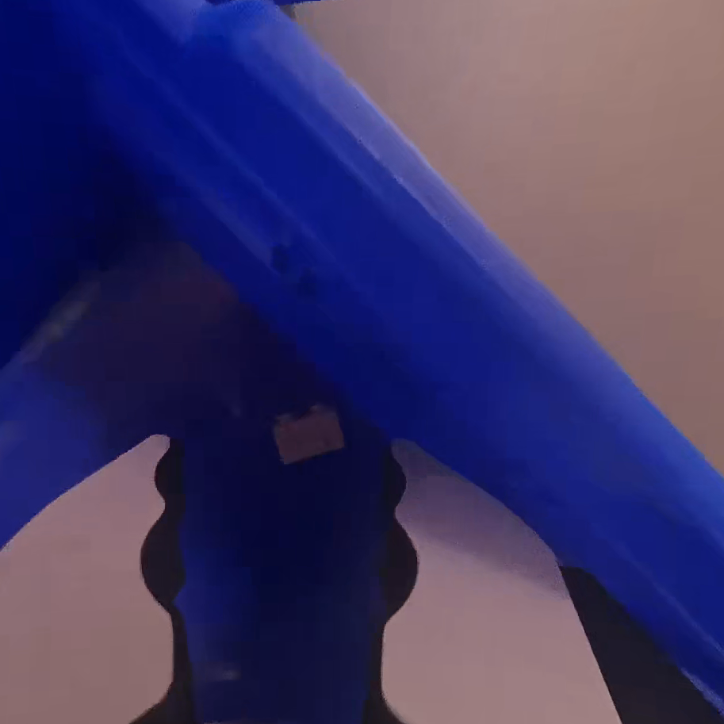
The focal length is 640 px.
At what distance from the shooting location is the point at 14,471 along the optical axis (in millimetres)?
146

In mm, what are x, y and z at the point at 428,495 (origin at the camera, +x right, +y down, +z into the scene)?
(11, 23, 107)

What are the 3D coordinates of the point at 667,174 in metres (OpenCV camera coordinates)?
(0.070, -0.041, 0.173)

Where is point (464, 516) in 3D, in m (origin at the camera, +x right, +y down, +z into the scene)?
(0.016, 0.026, 0.102)

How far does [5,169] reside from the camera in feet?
0.327

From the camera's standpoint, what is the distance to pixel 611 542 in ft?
0.282

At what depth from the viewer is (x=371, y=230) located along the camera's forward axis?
0.067m

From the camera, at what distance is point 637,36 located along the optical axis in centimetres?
17.1

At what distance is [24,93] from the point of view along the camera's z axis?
93mm

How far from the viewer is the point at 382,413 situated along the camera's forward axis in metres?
0.131

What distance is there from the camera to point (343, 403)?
0.521 feet

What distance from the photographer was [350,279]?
8.0cm

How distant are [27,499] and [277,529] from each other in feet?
0.208
